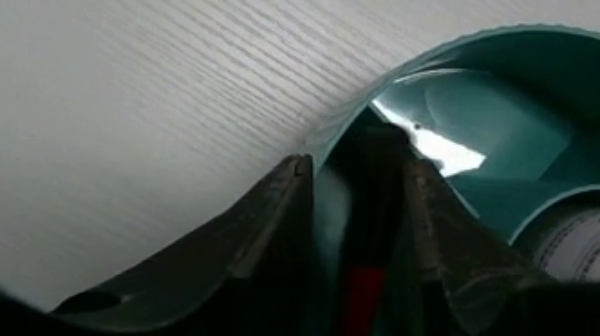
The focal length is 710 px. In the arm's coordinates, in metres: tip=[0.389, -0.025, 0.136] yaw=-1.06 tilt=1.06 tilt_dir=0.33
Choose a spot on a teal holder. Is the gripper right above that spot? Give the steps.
Teal holder: pixel (534, 118)
Spot straight below the gripper: (272, 185)
Error right in the picture ≈ 0.095 m
Error up in the picture ≈ 0.026 m
Picture right, in the arm's axes = (cos(yaw), sin(yaw)) = (cos(-1.06), sin(-1.06)) = (0.489, -0.872)
Picture up, in the arm's axes = (-sin(yaw), cos(yaw)) = (0.872, 0.489)
Move = error right × picture right + error up × picture up = 0.095 × (0.489, -0.872) + 0.026 × (0.872, 0.489) = (0.069, -0.070) m
Target = tip + move = (0.389, -0.025) + (0.069, -0.070) = (0.458, -0.095) m
Distance to move = √(0.069² + (-0.070)²) = 0.098 m
Lined up (within 0.02 m)? 0.098 ≥ 0.02, so no
